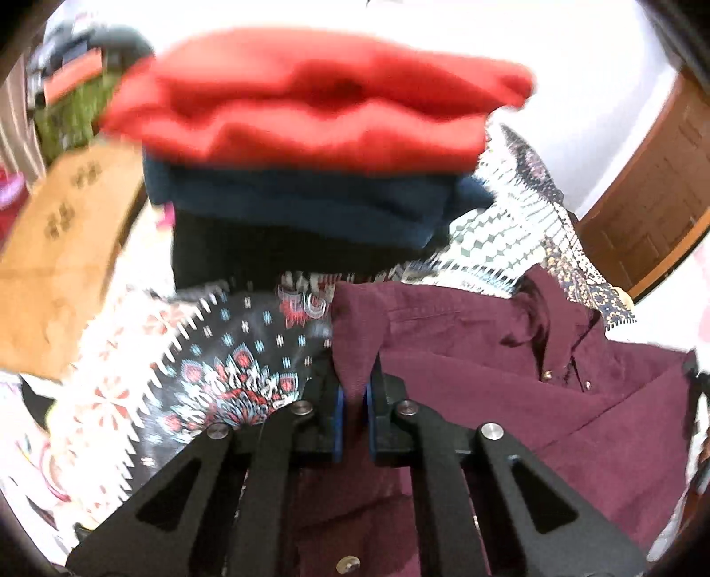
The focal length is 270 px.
What's the depth of the point at 292,303 in this frame? (Unit: centimeters) Round it.
Answer:
21 cm
Please report the distance between the lens and the red garment seen at 310,102. (Unit: centimeters) Round it.
Answer:
9 cm
Let me know the depth of the patterned bedspread seen at 213,363. (Unit: centimeters) Round it.
Answer:
15 cm
